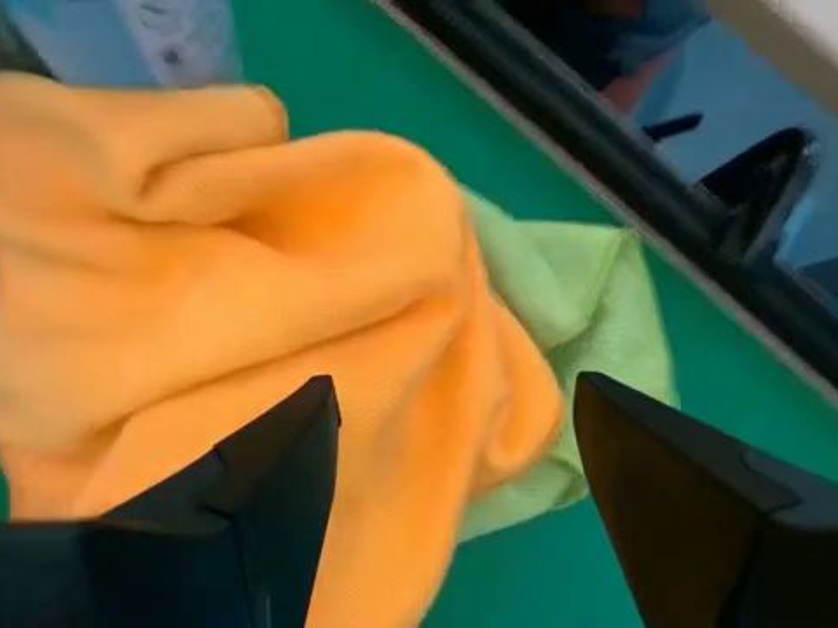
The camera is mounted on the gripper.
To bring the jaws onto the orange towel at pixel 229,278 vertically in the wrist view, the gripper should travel 0.003 metres up.
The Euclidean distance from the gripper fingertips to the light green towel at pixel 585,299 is 0.151 metres.
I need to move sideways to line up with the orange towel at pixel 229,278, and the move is 0.065 metres to the left.
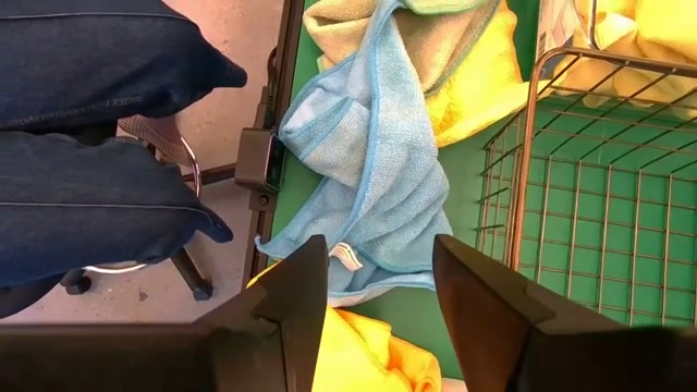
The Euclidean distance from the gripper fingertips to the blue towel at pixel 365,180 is 0.137 metres.
